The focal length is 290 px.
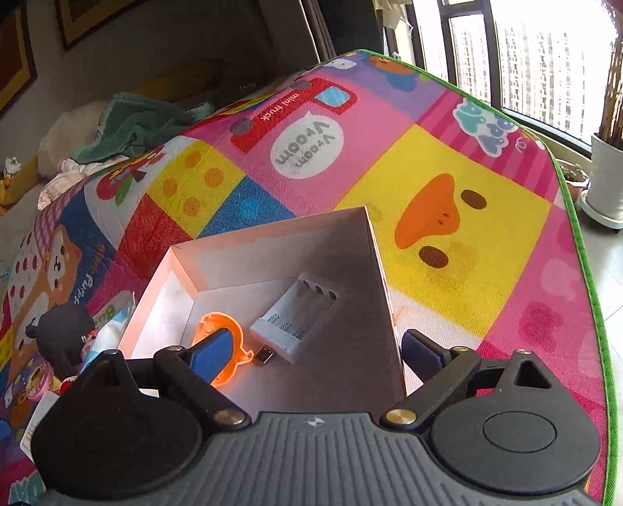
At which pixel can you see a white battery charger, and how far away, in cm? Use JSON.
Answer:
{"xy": [296, 323], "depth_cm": 23.3}

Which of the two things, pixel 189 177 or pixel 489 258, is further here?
pixel 189 177

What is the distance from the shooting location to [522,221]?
0.250 m

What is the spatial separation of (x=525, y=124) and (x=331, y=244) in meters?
2.264

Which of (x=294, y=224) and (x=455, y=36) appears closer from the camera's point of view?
(x=294, y=224)

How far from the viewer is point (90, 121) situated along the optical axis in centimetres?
68.0

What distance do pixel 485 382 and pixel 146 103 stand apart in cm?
100.1

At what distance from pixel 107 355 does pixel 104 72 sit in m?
1.248

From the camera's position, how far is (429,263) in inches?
10.50

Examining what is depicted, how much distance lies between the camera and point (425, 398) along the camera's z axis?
0.062m

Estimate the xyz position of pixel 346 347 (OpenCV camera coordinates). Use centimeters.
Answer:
(2.2, 6.0, 20.1)

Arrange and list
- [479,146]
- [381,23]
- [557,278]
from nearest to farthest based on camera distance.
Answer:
[557,278] < [479,146] < [381,23]

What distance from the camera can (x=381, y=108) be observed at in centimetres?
32.3

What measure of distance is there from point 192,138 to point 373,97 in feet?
0.813

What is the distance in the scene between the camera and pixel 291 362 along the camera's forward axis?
8.17 inches

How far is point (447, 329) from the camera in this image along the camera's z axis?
214 mm

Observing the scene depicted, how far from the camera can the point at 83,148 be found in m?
0.630

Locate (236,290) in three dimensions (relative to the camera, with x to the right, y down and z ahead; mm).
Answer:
(-79, 27, 285)
